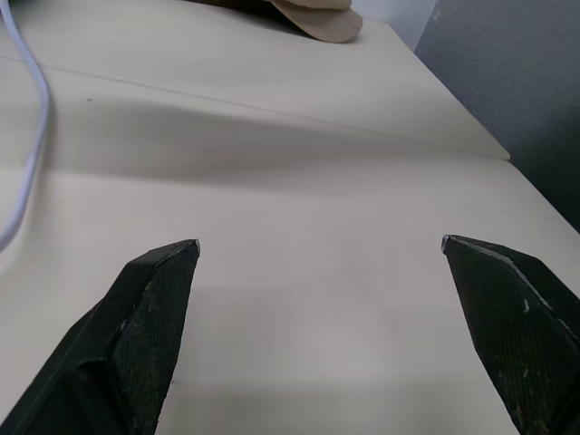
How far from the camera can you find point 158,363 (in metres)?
0.073

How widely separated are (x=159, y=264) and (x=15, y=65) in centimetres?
26.0

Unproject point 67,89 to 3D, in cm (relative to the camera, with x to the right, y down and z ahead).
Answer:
(-14.3, -8.4, 23.2)

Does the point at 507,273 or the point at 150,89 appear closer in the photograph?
the point at 507,273

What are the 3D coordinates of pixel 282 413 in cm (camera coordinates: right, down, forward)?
(-0.1, 6.2, 11.3)

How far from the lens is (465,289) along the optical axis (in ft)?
0.296

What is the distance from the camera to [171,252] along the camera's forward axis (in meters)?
0.085

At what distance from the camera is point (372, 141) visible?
289 mm

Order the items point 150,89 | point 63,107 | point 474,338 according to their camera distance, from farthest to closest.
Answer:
point 150,89 > point 63,107 > point 474,338

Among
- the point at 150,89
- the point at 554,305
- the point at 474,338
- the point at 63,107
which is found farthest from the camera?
the point at 150,89

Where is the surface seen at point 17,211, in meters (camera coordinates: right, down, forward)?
(-0.117, -0.002, 0.154)

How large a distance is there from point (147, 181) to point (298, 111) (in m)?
0.153

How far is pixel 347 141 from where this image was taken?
278 mm

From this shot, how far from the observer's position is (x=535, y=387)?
0.065 metres

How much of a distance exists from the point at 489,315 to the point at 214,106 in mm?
235

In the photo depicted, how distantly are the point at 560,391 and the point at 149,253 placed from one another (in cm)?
8.5

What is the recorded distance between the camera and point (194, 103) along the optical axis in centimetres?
26.1

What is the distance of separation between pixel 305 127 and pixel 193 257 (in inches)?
7.95

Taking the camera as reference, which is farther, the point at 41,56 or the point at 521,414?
the point at 41,56

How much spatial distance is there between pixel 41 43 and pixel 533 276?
1.128ft

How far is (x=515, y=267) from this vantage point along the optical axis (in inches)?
2.85

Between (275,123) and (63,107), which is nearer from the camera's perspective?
(63,107)

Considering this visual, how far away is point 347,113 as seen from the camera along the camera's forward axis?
1.039 ft
